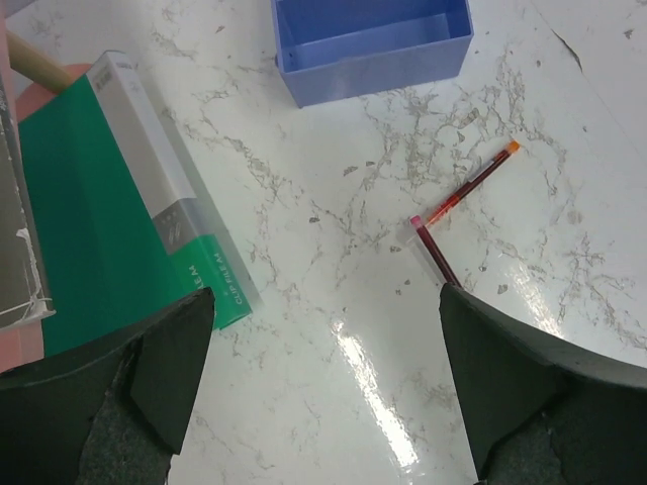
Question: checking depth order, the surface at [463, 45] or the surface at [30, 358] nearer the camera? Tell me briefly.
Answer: Going with the surface at [30, 358].

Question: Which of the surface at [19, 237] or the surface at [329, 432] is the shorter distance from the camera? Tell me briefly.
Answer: Going with the surface at [19, 237].

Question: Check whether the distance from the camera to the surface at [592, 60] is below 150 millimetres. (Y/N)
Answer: N

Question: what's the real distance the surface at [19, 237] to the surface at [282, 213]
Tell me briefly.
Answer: Estimated: 230 millimetres.

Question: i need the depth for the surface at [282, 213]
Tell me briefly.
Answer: The camera is 406 millimetres from the surface at [282, 213].

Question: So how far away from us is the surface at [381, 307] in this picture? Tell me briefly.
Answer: 378 millimetres from the camera.

